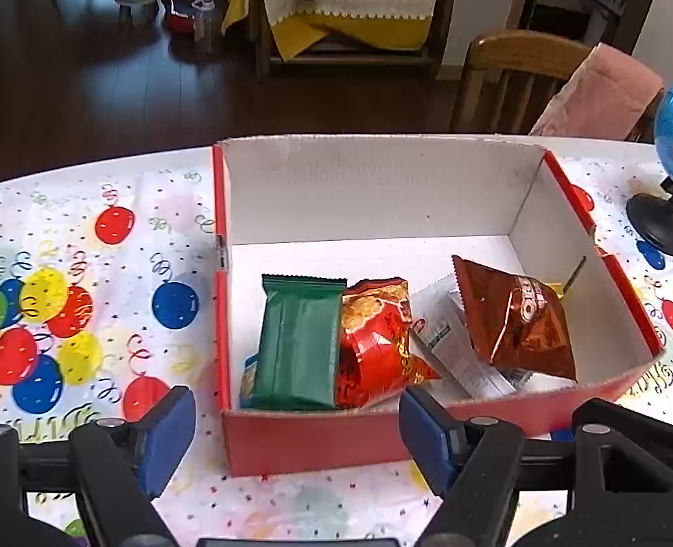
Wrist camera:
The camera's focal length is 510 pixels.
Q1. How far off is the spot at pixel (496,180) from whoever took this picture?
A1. 426 millimeters

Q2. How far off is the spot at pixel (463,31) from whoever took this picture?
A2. 2021 millimeters

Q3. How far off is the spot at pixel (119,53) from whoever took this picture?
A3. 2106 millimeters

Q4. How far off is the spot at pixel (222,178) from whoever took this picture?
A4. 340 millimeters

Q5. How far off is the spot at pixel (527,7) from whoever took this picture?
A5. 2928 millimeters

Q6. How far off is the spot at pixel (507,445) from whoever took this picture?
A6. 92 millimeters

